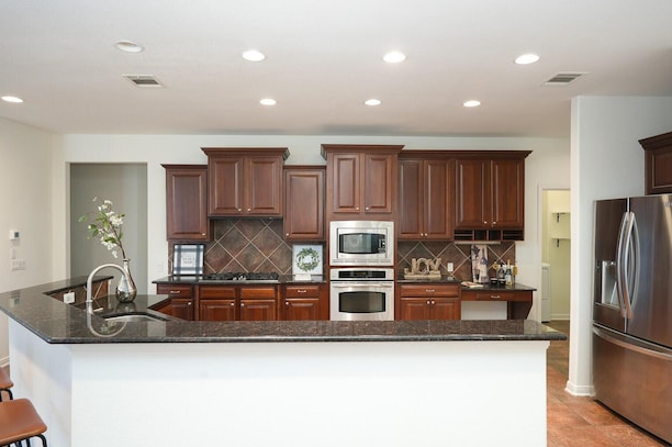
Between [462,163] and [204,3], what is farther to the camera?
[462,163]

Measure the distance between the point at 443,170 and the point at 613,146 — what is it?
1665mm

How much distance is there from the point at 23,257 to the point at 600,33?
551cm

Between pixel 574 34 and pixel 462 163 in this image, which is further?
pixel 462 163

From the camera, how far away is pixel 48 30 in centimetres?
225

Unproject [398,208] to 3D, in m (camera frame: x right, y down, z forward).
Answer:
(0.70, -0.17, 4.70)

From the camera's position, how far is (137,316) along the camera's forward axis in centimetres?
271

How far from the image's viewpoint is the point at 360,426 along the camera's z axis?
169 cm

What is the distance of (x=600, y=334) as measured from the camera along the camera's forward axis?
10.9 feet

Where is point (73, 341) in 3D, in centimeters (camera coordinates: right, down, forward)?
(-100, 45, 156)

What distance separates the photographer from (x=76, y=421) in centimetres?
164

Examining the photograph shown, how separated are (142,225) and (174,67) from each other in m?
3.61

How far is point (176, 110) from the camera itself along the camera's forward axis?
3.90 m

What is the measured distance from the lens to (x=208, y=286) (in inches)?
176

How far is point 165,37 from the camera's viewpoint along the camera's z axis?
2.37m

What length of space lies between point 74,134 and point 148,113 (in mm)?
1645

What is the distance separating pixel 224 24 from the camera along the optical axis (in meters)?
2.22

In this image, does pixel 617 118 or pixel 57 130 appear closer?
pixel 617 118

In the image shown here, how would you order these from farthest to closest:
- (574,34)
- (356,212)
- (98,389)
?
1. (356,212)
2. (574,34)
3. (98,389)

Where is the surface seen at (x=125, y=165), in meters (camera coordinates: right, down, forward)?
(-2.99, -0.83, 5.85)

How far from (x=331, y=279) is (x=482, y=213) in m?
1.91

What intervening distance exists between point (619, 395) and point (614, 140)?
2.05 metres

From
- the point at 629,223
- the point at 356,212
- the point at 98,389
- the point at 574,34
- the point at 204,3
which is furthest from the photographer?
the point at 356,212
